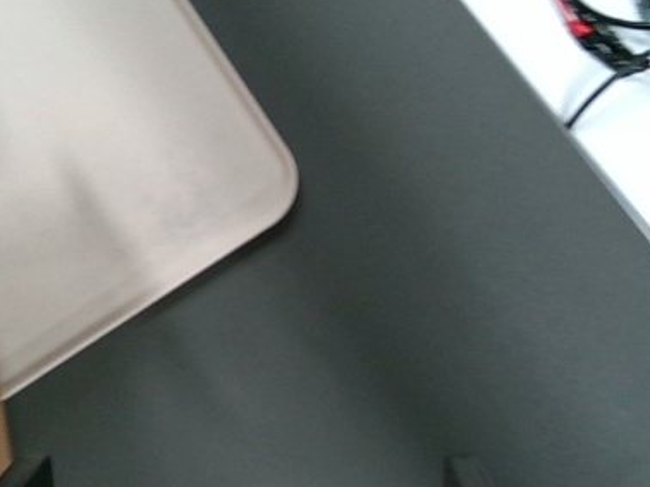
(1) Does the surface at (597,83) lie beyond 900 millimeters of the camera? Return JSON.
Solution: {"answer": false}
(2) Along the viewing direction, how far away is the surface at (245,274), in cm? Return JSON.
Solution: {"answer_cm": 42.8}
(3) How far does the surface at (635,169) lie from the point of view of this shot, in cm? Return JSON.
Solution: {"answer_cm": 45.3}
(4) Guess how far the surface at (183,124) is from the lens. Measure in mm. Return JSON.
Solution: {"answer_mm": 436}
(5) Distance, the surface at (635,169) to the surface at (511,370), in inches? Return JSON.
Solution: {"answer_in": 6.3}
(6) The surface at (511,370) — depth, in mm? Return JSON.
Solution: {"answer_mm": 430}
